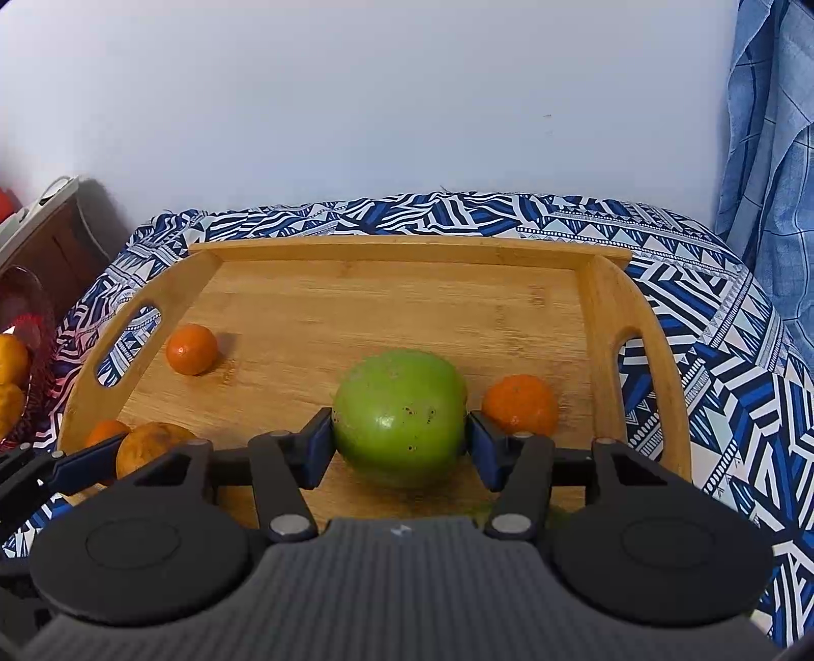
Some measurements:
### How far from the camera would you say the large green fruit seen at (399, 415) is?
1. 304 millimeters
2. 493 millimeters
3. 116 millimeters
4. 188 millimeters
3

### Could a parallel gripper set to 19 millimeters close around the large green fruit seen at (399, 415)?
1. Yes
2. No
2

